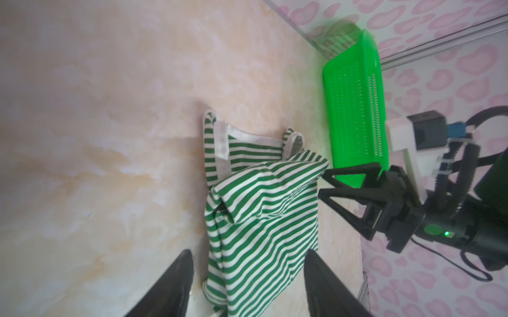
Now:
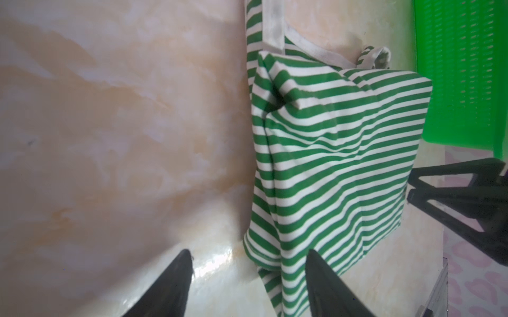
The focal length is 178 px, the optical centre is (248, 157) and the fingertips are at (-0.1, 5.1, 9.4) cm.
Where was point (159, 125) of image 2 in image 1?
[162, 195]
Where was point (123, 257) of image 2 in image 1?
[135, 285]
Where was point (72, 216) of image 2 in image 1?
[106, 259]
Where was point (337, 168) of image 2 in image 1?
[266, 223]
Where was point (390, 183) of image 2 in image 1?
[304, 225]
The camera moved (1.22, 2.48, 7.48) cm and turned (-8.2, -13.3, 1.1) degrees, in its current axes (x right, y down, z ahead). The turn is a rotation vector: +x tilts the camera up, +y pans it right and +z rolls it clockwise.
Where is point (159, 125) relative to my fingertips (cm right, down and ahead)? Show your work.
In image 1: (162, 195)
Lens distortion: small
Corrected for the turn = (162, 195) rotated by (8.2, 13.3, -1.1) degrees = (210, 168)
Disparity in x = 210 - 159 = 51 px
Pixels from centre = 210 - 248 = -38 px
Depth = (focal length × move right - pixels from centre × move ahead) / disparity = (178 × 1.22 - (-38) × 7.48) / 51 = (217.16 - (-284.24)) / 51 = 501.4 / 51 = 9.8 cm
Right of the camera = (x - centre x) × depth / focal length = (159 - 248) × 9.8 / 178 = -4.9 cm
Down from the camera = (y - centre y) × depth / focal length = (125 - 157) × 9.8 / 178 = -1.8 cm
From the fingertips = (right, down, depth) - fingertips = (-4.9, -1.8, 9.8) - (-0.1, 5.1, 9.4) = (-4.8, -6.9, 0.4) cm
If I closed now, would that point be between the fingertips? no
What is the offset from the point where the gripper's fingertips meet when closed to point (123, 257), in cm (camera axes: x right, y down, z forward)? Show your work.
In image 1: (135, 285)
Lens distortion: small
Corrected for the turn = (135, 285) rotated by (8.2, 13.3, -1.1) degrees = (194, 241)
Disparity in x = 194 - 123 = 71 px
Pixels from centre = 194 - 248 = -54 px
Depth = (focal length × move right - pixels from centre × move ahead) / disparity = (178 × 1.22 - (-54) × 7.48) / 71 = (217.16 - (-403.92)) / 71 = 621.08 / 71 = 8.7 cm
Right of the camera ≈ -6.2 cm
Down from the camera ≈ 4.6 cm
From the fingertips = (right, down, depth) - fingertips = (-6.2, 4.6, 8.7) - (-0.1, 5.1, 9.4) = (-6.1, -0.5, -0.7) cm
If I closed now, would that point be between the fingertips? no
